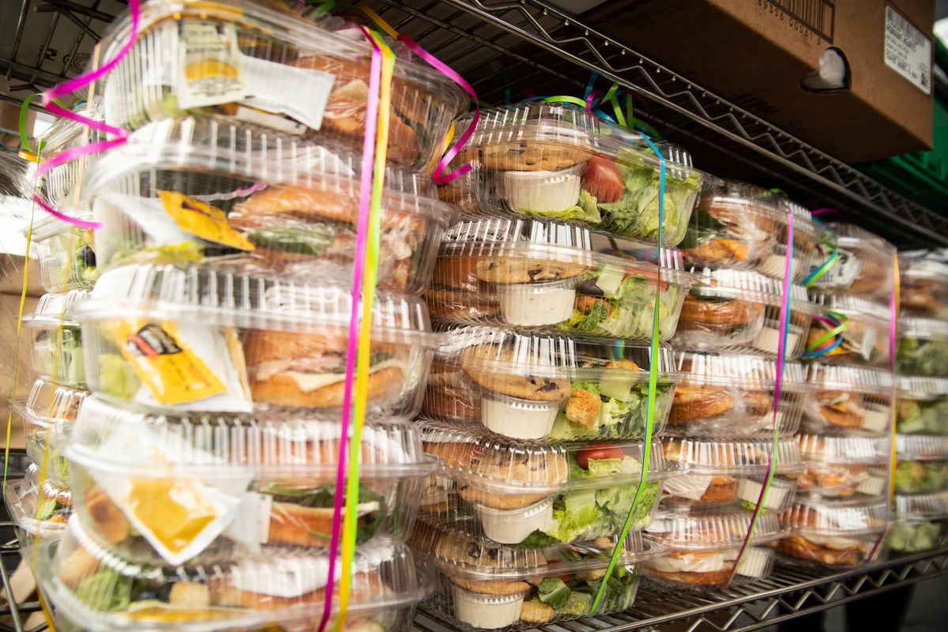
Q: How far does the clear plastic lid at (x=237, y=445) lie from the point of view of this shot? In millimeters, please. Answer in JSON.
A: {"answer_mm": 493}
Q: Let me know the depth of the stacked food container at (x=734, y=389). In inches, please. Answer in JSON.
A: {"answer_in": 30}
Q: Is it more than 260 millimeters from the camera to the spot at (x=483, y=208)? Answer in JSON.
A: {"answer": true}
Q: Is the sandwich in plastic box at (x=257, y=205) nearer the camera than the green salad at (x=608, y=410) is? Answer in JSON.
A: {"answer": true}
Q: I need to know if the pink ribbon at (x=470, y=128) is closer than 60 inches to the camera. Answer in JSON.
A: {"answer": true}
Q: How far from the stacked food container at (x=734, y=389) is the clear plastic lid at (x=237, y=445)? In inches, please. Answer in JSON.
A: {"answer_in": 18}
